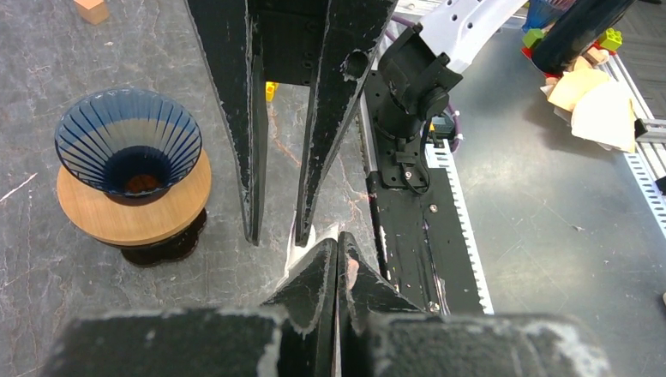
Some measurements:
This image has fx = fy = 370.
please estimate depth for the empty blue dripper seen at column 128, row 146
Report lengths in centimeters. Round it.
I'd estimate 33 centimeters.
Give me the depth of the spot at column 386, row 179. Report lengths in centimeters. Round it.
About 48 centimeters.
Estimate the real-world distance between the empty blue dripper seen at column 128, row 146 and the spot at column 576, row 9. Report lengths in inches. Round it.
Estimated: 27 inches.
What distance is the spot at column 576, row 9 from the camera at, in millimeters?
That's 590 millimeters.
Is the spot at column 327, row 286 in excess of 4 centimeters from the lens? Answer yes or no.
Yes
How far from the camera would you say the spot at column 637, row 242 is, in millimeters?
536 millimeters from the camera.
